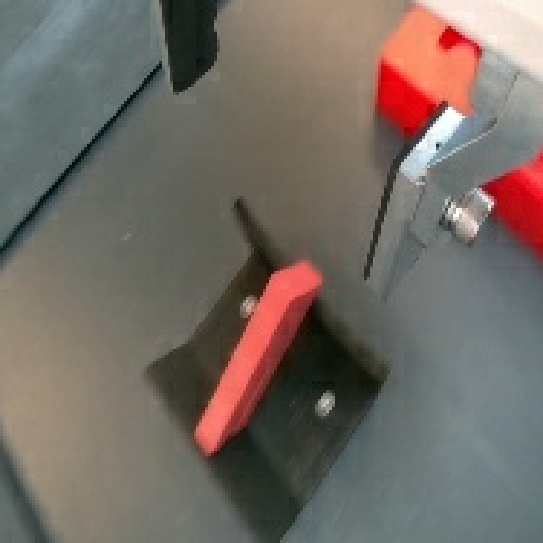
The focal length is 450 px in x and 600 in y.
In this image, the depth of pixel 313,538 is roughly 30 cm.
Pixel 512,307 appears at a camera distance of 32 cm.
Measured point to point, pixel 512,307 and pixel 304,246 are 15 cm apart.
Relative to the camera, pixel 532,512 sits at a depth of 29 cm.
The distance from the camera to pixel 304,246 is 35 cm.
